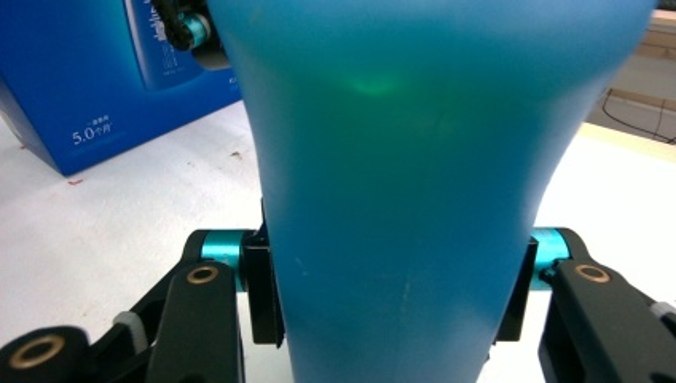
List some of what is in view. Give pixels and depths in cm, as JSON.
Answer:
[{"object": "bottle", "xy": [407, 198], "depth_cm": 5.0}]

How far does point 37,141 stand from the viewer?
291mm

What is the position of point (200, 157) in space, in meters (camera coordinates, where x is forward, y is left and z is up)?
(0.330, 0.131, 0.032)

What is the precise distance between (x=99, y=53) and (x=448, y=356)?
0.340 meters

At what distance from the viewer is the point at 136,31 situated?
29.8 centimetres

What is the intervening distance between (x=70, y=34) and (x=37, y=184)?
0.429 feet

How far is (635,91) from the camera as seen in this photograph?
1433 mm

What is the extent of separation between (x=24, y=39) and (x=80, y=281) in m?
0.178

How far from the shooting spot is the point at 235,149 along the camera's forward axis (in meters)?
0.342

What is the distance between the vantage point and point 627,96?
1.932 metres

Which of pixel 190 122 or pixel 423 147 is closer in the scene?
pixel 423 147

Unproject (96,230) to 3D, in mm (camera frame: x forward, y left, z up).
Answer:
(256, 179, -29)

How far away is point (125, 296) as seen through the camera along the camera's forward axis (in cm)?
21.3

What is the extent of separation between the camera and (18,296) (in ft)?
0.697

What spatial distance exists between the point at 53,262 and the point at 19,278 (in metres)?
0.018

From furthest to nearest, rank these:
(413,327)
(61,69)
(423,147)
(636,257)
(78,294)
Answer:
(61,69) → (636,257) → (78,294) → (413,327) → (423,147)

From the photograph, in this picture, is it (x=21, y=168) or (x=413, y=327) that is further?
(x=21, y=168)

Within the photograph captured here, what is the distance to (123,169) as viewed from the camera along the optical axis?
0.314 meters
